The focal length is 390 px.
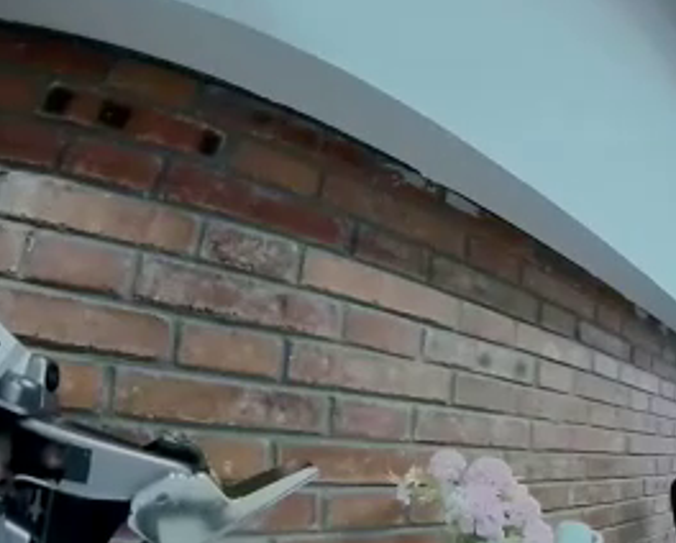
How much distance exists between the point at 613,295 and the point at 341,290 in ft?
2.100

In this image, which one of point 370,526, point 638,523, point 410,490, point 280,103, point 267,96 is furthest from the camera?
point 638,523

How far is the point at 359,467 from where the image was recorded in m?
0.458

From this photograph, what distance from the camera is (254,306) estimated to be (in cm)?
47.8

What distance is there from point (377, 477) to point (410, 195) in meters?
0.400

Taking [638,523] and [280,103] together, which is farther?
[638,523]

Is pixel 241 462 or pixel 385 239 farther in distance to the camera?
pixel 385 239

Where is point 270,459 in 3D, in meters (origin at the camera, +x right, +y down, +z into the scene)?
(-0.089, 0.203, 0.432)

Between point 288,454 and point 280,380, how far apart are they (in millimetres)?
86

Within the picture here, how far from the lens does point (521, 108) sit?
1.742 feet

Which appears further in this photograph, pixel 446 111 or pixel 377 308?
pixel 377 308

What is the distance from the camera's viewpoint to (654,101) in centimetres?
77.7

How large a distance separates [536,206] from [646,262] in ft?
1.000

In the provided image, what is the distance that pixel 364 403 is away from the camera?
1.597ft

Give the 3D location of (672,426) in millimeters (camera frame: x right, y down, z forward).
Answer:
(913, 398, 740)

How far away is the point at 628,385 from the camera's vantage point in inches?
27.29

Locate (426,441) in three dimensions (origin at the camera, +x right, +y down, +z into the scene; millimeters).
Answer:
(109, 232, 496)

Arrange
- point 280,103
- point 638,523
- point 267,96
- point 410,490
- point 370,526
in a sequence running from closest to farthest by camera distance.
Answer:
point 410,490 → point 370,526 → point 267,96 → point 280,103 → point 638,523

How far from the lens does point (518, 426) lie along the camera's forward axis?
21.80 inches

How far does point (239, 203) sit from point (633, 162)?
0.717 m

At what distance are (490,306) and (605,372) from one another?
14.08 inches

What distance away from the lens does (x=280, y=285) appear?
494 millimetres

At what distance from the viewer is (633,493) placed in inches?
24.35
